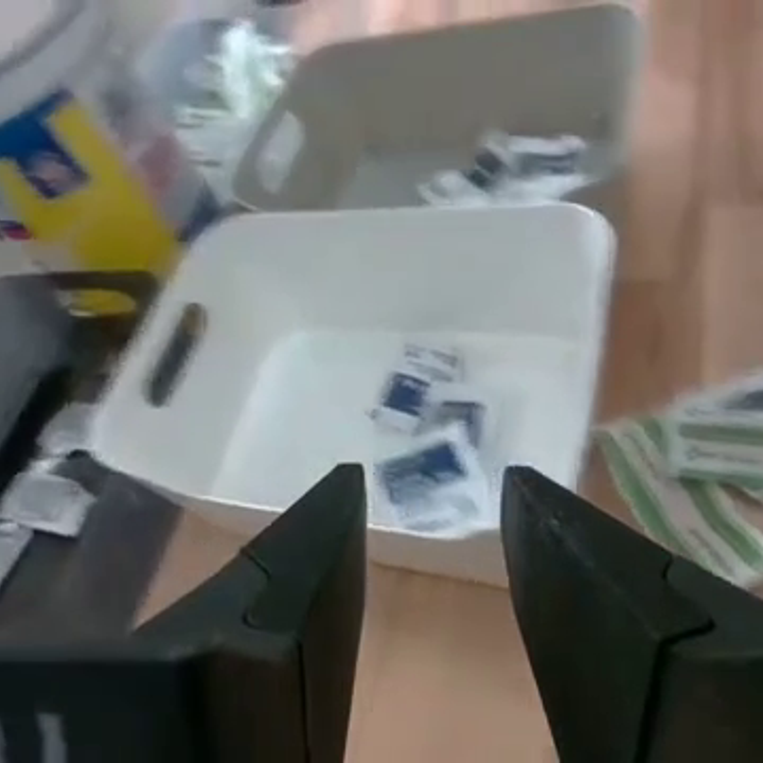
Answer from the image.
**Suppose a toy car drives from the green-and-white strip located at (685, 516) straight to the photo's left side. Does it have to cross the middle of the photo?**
yes

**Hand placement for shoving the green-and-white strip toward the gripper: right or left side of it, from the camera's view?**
right

